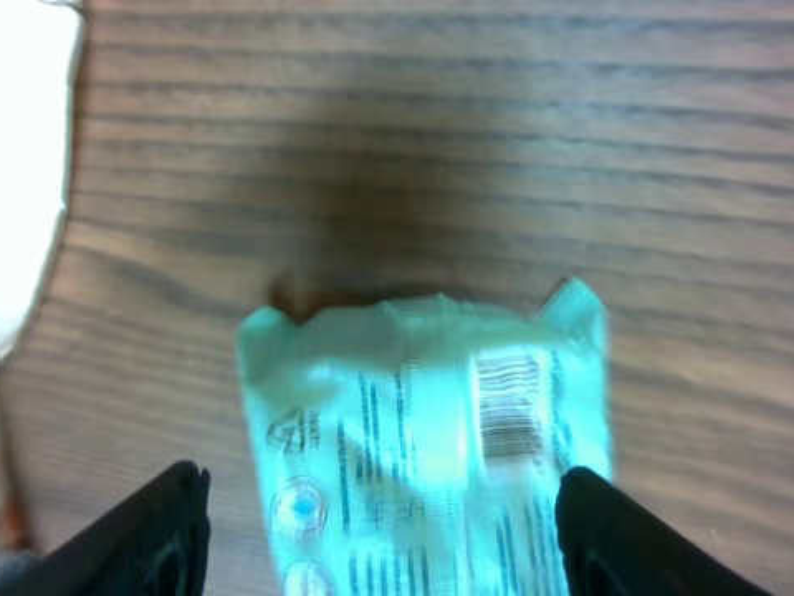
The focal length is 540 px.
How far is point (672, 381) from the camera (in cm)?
12.7
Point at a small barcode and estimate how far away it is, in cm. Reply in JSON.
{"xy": [508, 383], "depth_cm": 11.5}
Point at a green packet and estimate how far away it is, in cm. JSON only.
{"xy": [427, 413], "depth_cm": 11.3}
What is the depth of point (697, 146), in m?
0.12
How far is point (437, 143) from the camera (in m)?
0.12
